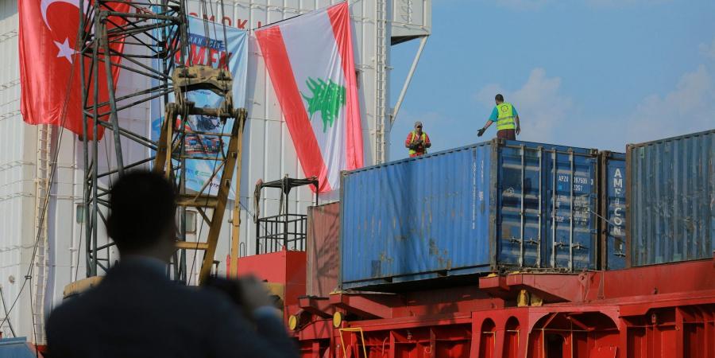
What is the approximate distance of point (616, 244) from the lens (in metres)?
20.7

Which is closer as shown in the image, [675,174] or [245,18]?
[675,174]

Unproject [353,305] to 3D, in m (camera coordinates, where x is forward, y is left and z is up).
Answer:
(23.22, 0.09, -2.57)

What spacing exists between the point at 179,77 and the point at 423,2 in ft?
70.7

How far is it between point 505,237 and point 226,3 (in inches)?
900

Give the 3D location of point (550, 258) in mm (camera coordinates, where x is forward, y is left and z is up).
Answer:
(20188, -3430, -1402)

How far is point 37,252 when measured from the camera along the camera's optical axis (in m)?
37.0

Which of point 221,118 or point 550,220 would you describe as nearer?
point 550,220

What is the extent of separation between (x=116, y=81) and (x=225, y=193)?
13.4 meters

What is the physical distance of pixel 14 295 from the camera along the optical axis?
120 feet

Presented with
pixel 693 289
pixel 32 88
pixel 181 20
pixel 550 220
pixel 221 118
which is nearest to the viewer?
pixel 693 289

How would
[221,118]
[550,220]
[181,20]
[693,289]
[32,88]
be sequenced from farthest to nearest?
[32,88], [181,20], [221,118], [550,220], [693,289]

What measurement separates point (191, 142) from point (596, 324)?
23.6 meters

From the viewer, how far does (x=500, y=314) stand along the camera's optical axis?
18.9 metres

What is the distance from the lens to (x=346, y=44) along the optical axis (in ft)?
137

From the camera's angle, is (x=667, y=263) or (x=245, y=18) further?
(x=245, y=18)

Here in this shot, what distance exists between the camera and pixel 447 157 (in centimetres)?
2106

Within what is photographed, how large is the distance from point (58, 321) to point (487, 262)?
1649cm

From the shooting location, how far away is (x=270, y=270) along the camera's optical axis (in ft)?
93.3

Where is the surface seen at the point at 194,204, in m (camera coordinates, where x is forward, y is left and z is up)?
(23.86, 3.42, -0.52)

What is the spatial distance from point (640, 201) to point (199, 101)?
2327 centimetres

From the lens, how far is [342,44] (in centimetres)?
4178

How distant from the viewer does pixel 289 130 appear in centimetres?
4100
